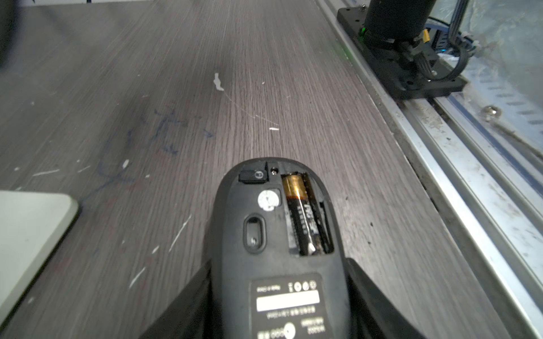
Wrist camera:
You point straight at the black mouse at (276, 229) after moving 0 mm to the left and 28 mm up.
